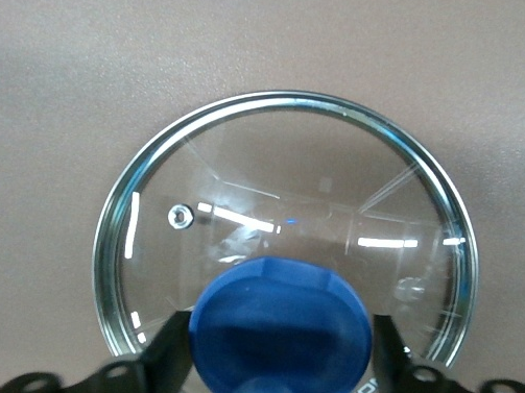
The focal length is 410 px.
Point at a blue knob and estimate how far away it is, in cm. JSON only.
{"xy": [282, 333], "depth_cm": 13.6}
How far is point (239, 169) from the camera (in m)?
0.181
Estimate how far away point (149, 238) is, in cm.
18.4
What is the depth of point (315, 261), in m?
0.187
